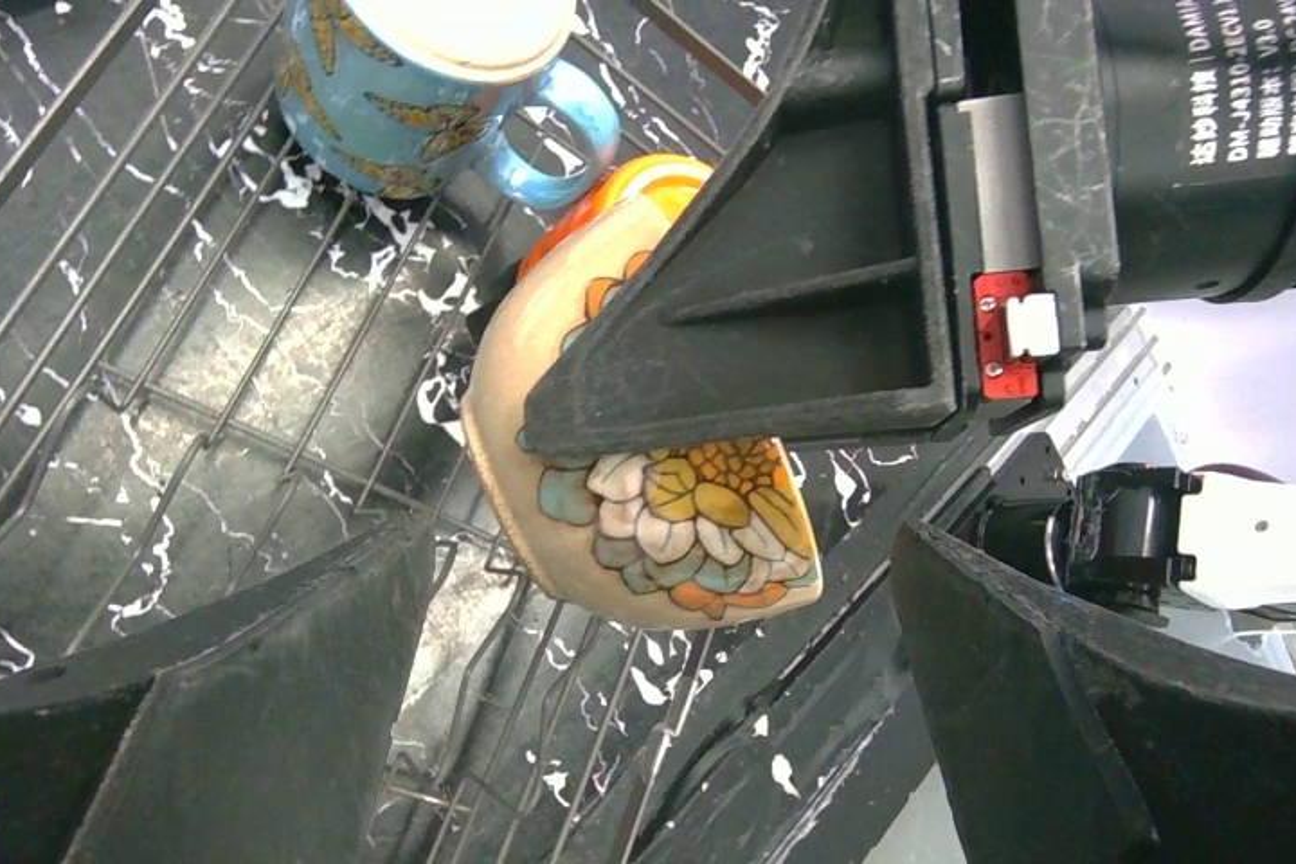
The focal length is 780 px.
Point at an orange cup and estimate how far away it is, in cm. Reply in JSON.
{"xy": [661, 175], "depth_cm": 30.6}
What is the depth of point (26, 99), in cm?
29.4
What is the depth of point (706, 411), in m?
0.145
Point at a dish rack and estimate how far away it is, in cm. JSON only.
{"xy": [184, 305], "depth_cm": 31.3}
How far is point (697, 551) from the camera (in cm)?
16.3
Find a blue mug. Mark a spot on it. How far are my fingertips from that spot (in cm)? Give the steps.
Where the fingertips would meet: pixel (659, 532), depth ≈ 14.9 cm
Blue mug: pixel (407, 76), depth ≈ 24.3 cm
Ahead = object depth - fingertip depth = 24.3 - 14.9 = 9.4 cm
Right of the fingertips ≈ -8.0 cm
Down from the fingertips ≈ -13.2 cm
Distance = √(ahead² + right² + down²) = √(9.4² + (-8.0)² + (-13.2)²) = 18.1 cm
